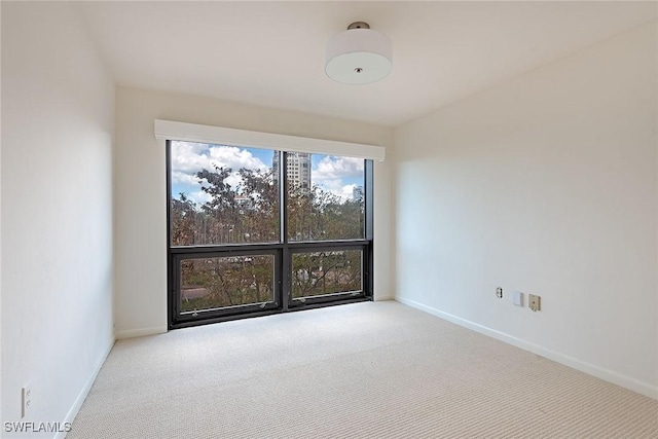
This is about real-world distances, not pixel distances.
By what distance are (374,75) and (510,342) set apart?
249 cm

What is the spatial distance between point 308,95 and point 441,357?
8.64 feet

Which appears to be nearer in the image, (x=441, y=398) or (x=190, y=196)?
(x=441, y=398)

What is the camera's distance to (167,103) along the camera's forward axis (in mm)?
3189

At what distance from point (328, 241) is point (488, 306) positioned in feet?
6.17

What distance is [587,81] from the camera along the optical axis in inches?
93.4

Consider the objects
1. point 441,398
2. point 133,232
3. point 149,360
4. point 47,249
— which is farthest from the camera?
point 133,232

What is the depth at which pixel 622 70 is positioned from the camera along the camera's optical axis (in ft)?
7.20

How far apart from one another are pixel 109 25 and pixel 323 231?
2.75m

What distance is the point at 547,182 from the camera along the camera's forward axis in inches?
103

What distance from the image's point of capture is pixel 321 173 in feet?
13.4

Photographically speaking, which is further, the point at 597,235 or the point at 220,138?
the point at 220,138

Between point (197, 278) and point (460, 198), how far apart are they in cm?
282

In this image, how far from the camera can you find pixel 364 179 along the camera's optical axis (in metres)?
4.38

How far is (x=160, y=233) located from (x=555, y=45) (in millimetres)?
3573

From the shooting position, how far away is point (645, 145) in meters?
2.08

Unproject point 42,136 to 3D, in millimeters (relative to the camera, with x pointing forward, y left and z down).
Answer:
(1484, 1272, -370)

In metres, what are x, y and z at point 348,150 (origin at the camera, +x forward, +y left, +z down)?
(3.99, -0.23, -0.82)

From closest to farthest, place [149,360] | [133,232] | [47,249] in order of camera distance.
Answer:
[47,249] < [149,360] < [133,232]

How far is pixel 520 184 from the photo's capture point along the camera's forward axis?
2822mm

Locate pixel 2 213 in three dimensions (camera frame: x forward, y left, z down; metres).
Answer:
(1.18, 1.15, -0.02)

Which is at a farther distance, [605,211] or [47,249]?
[605,211]

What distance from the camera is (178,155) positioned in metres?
3.35
